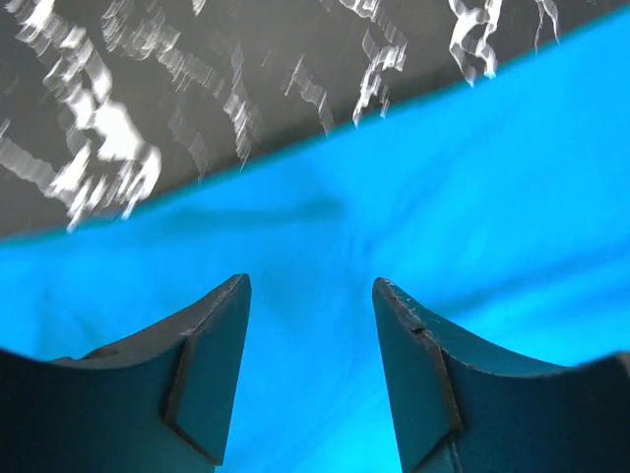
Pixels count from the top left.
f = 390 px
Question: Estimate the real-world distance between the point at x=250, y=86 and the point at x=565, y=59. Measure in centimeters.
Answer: 16 centimeters

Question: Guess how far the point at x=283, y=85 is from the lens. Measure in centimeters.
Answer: 20 centimeters

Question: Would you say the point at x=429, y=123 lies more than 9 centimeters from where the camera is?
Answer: yes

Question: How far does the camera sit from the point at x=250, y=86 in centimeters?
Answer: 20 centimeters

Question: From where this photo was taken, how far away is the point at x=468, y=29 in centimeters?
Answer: 19 centimeters

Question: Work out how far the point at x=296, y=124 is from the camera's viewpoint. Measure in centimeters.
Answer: 20 centimeters

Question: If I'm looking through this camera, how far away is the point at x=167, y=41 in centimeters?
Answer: 20 centimeters

